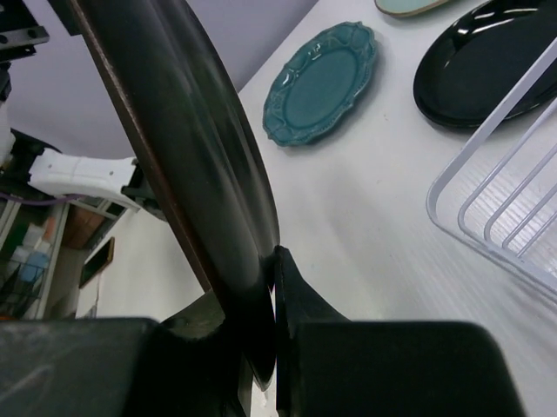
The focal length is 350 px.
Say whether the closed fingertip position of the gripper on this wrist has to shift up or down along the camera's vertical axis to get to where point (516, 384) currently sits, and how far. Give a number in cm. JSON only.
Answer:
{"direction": "down", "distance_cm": 9.6}

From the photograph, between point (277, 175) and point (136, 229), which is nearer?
point (277, 175)

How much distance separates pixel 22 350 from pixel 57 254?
11.330 feet

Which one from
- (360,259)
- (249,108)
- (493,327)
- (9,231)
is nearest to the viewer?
(493,327)

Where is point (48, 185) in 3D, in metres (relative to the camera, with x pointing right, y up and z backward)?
(-0.359, 0.040, -0.527)

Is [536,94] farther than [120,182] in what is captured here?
No

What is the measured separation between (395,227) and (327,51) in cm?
32.3

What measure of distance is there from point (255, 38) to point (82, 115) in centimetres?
38.6

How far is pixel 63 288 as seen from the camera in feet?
9.615

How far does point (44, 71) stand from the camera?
2.049ft

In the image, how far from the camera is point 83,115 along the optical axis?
0.696m

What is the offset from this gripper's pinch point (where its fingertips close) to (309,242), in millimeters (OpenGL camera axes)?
(40, -19, -261)

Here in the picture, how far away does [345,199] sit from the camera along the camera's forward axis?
1.295ft

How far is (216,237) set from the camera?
0.074 m

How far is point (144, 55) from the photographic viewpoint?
6.4cm

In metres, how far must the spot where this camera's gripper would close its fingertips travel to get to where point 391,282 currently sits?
0.204

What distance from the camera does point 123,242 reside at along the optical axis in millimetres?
874

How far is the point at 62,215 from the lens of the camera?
3.054 metres

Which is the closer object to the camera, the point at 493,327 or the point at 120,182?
the point at 493,327

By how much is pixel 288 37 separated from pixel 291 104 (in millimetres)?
201

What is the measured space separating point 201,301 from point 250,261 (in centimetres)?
1.6

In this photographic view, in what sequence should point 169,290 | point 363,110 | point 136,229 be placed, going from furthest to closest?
1. point 136,229
2. point 169,290
3. point 363,110

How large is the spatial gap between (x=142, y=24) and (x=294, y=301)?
6.9cm

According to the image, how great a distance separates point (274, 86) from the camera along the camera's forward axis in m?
0.574

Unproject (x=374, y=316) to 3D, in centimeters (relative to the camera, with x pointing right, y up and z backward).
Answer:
(8.7, -9.7, -31.5)

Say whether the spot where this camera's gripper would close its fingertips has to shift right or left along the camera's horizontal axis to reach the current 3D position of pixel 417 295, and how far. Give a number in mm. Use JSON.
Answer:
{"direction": "right", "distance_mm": 123}

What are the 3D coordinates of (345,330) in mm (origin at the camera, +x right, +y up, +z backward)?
(6, -12, -33)
